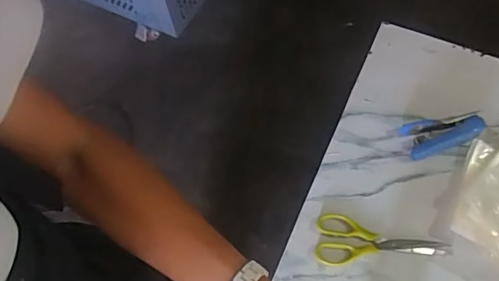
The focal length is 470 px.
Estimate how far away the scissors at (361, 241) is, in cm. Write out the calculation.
Opposite edges: (314, 246), (450, 246)
Real span across the view ≈ 18.5 cm
Span in the image = 450 - 314 = 136 px
Distance from the camera = focal length · real span / span in the image = 470 · 18.5 / 136 = 63.9 cm
